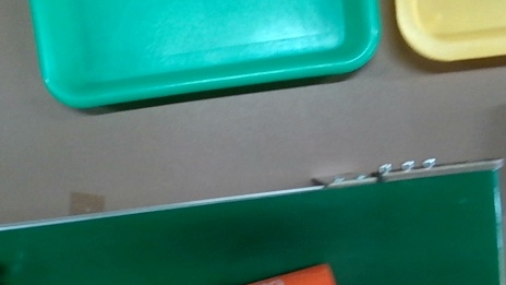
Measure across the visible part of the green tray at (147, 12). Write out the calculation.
Physical size: about 25.4 cm
Edge pixels: (33, 18), (378, 18)
Size in the image = 378 - 33 = 345 px
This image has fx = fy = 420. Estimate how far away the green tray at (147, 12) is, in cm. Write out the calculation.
Depth = focal length * physical size / size in the image = 420 * 25.4 / 345 = 30.9 cm
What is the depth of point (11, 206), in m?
0.35
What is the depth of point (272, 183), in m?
0.34
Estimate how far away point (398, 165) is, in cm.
33.8
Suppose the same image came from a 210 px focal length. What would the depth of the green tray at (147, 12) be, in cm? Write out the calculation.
Depth = focal length * physical size / size in the image = 210 * 25.4 / 345 = 15.5 cm
